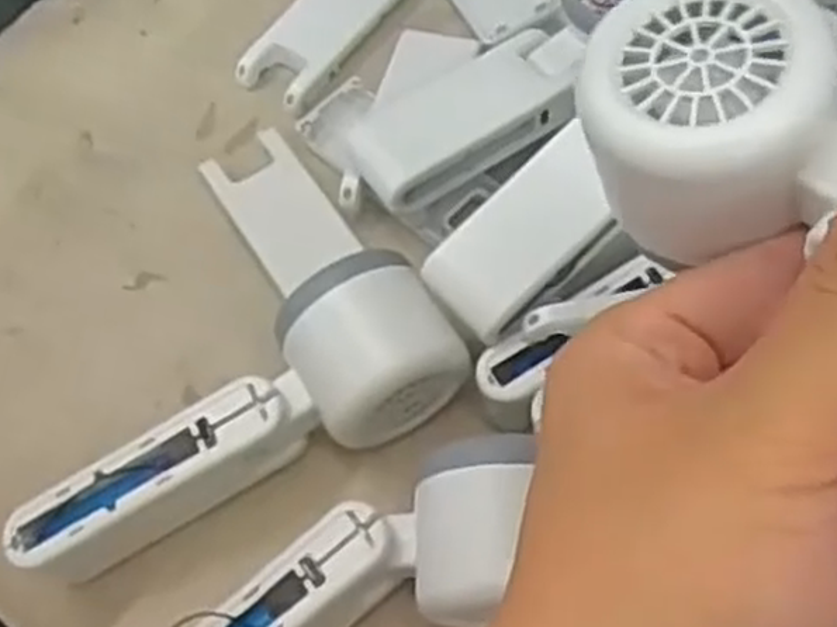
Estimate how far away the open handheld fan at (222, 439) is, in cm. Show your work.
Edges: (24, 569), (411, 268)
Physical size ≈ 18.2 cm
Size in pixels = √((411 - 24)² + (569 - 268)²) = 490 px
Focal length ≈ 1030 px
Depth = focal length · physical size / size in pixels = 1030 · 18.2 / 490 = 38.3 cm
